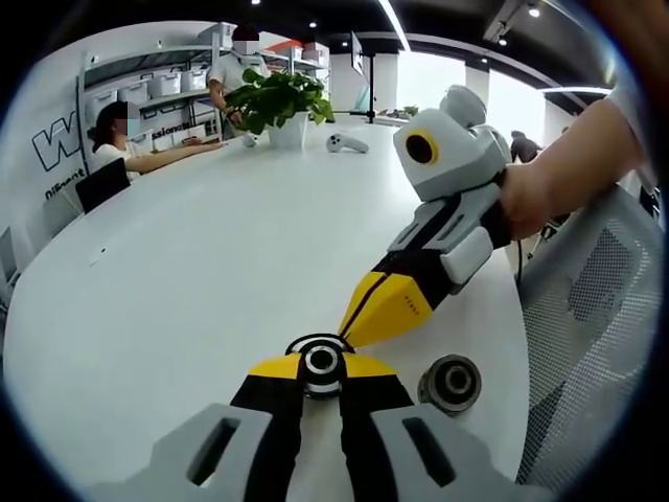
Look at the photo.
(1) Is the spot at pixel (444, 324) located more distant from the camera compared to the spot at pixel (354, 89)?
Solution: no
(2) Which would the camera see as farther away: the spot at pixel (194, 359) or the spot at pixel (281, 85)?
Solution: the spot at pixel (281, 85)
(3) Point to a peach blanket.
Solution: not in view
